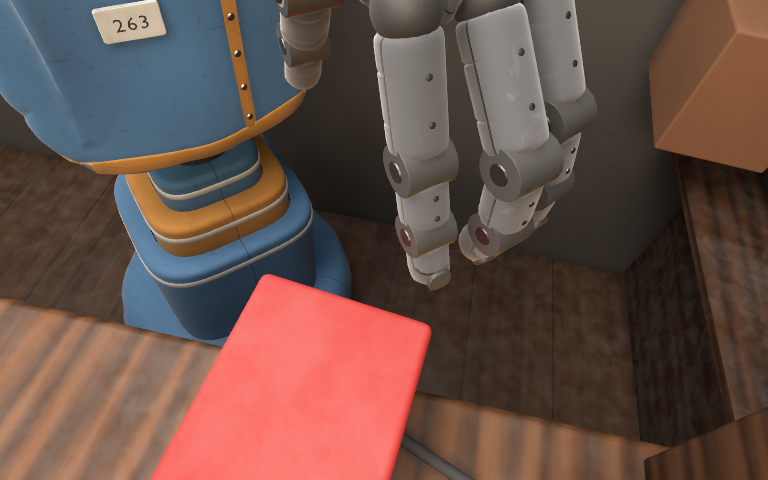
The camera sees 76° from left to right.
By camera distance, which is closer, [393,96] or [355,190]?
[393,96]

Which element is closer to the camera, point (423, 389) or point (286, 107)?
point (286, 107)

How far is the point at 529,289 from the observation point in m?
1.47

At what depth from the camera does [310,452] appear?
0.35 meters

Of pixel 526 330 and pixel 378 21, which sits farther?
pixel 526 330

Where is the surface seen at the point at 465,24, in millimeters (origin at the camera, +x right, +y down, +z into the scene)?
(22, -57, 130)

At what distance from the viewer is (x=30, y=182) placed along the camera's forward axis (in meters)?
1.57

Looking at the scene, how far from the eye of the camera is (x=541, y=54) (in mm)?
144

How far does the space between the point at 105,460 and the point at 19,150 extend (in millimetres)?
1610

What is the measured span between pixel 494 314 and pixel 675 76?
783mm

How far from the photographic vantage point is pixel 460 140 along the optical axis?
1.24 meters

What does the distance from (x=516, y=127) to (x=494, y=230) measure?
3.8 cm

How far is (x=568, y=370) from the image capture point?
1330mm

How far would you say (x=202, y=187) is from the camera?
84.0 centimetres

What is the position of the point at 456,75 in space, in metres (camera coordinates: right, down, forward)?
(0.161, -0.366, 1.093)

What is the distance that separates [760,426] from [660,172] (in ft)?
3.21

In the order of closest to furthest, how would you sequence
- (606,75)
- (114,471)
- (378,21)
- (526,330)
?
(378,21) < (114,471) < (606,75) < (526,330)

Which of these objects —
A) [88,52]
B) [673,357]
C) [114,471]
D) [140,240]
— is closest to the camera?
[114,471]

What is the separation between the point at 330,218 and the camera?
157.2 centimetres

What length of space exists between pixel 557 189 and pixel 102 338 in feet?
1.71

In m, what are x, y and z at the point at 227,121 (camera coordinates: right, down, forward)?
(-0.219, -0.166, 0.687)

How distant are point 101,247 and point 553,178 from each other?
1.57m

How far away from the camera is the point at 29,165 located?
5.284 ft
